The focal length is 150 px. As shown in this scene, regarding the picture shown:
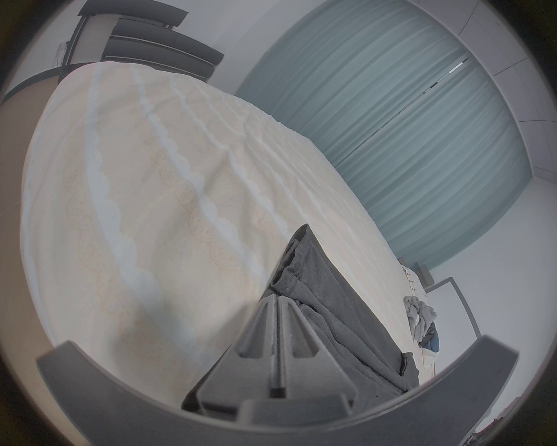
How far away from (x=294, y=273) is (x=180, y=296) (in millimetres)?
99

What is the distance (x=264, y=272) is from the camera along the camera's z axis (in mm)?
131

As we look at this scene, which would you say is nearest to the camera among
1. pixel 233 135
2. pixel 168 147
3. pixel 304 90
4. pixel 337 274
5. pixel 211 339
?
pixel 211 339

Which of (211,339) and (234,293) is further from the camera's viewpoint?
(234,293)

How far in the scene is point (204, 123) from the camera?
7.59 inches

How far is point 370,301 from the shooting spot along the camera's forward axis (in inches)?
10.18

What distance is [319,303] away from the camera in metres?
0.136

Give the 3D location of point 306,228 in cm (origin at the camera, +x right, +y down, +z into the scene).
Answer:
(3.7, 0.7, 19.5)

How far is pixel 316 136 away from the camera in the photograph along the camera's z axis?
4.638ft

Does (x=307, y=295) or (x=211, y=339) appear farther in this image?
(x=307, y=295)

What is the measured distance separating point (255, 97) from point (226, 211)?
2.091m

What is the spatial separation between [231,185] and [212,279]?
0.106 metres

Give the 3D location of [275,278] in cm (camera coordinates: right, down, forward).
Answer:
(-0.2, 5.0, 13.1)

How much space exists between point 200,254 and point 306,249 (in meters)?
0.113

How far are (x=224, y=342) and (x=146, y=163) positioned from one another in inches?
6.05

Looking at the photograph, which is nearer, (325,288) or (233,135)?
(325,288)

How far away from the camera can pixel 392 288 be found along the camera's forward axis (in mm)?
467

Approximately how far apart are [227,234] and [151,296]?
75 millimetres

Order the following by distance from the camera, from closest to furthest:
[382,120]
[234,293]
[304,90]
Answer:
[234,293], [382,120], [304,90]

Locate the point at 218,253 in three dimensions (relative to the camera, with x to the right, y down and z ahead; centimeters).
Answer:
(-4.6, 2.4, 11.1)

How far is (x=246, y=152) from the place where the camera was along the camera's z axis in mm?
228

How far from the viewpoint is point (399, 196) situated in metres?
1.247

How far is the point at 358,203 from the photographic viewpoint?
1.016 metres
